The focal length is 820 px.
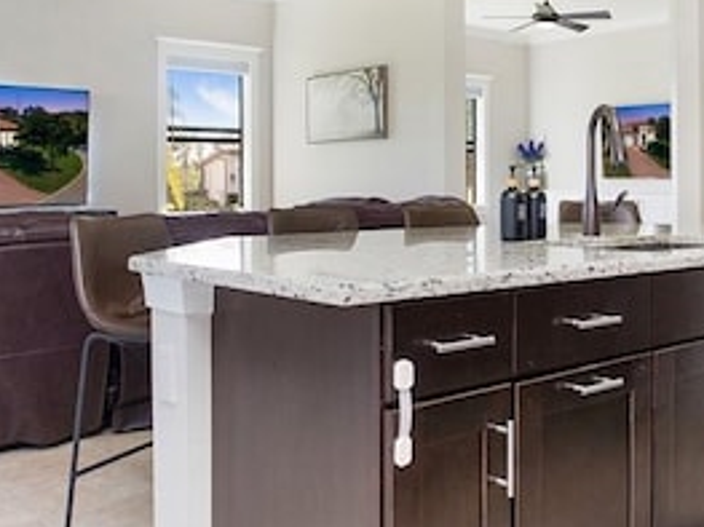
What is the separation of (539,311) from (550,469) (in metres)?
0.31

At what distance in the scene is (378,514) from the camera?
4.55ft

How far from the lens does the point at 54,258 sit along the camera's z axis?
11.4 feet

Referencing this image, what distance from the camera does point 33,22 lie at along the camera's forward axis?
630 cm

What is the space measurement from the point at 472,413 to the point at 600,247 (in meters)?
0.84

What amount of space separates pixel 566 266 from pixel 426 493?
0.52 meters

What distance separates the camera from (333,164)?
691 cm

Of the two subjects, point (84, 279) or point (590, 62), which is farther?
point (590, 62)

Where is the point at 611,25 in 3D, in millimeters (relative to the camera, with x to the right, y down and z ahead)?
(2851, -2614, 8597)

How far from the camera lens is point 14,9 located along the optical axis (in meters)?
6.22

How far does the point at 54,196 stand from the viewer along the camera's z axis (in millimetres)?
6442

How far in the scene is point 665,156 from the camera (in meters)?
8.48

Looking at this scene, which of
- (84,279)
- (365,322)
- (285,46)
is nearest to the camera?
(365,322)

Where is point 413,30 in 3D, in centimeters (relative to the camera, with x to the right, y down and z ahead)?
(46, -173, 591)

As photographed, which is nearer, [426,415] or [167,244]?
[426,415]

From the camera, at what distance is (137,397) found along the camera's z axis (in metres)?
3.74

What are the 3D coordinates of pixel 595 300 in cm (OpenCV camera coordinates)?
(51, 8, 170)

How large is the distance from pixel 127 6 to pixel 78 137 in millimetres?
1182

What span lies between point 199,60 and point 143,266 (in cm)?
573

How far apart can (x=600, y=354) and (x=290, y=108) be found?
5.97 meters

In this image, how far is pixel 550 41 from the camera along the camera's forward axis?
9364 millimetres

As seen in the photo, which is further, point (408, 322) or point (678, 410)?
point (678, 410)

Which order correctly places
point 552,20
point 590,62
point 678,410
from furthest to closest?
point 590,62
point 552,20
point 678,410
